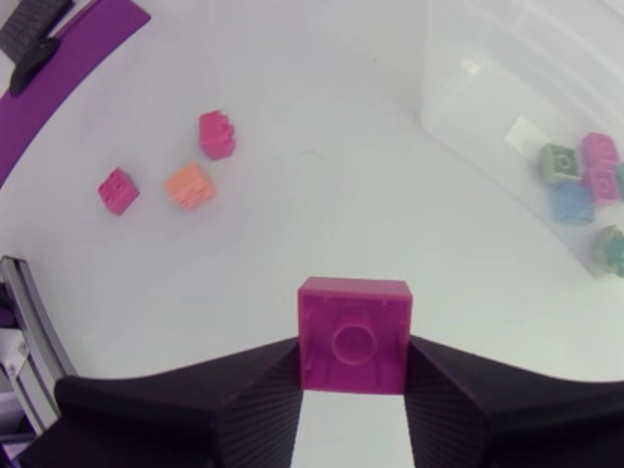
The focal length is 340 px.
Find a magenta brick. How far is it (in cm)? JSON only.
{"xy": [354, 334], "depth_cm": 9.4}
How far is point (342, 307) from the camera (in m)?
0.09
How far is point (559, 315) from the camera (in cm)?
25.3
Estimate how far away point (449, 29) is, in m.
0.16
